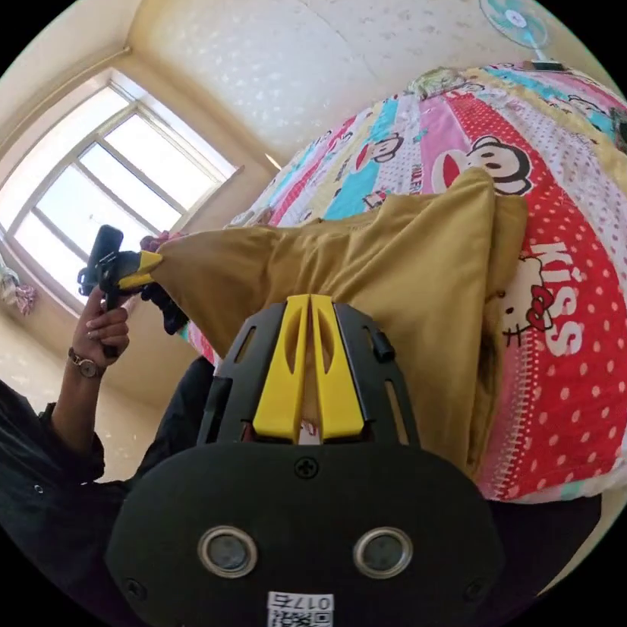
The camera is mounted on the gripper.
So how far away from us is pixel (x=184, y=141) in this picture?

1.4 m

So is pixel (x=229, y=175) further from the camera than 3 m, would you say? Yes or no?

no

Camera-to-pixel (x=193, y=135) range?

1.3 m

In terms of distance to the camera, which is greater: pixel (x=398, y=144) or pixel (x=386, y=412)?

pixel (x=398, y=144)

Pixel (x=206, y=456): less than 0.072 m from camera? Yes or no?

yes

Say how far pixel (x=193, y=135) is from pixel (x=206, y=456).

2.4 m

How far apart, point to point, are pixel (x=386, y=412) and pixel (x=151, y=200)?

2.1 m

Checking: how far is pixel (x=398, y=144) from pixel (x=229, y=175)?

1.8 m

